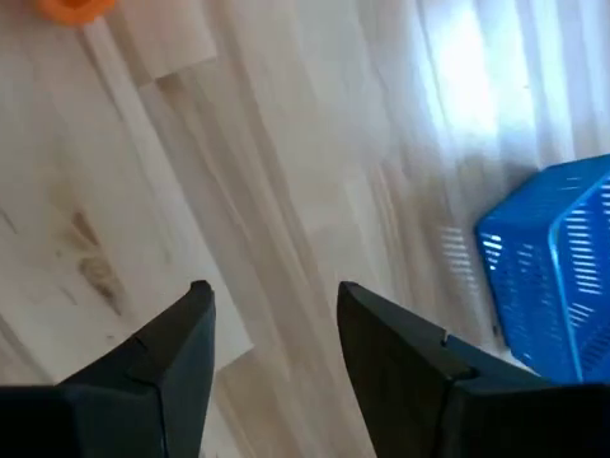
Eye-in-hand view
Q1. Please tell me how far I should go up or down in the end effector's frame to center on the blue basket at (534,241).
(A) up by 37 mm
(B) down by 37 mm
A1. B

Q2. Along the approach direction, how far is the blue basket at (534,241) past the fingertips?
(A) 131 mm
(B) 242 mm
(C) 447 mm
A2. A

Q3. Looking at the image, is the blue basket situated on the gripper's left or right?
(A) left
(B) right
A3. B

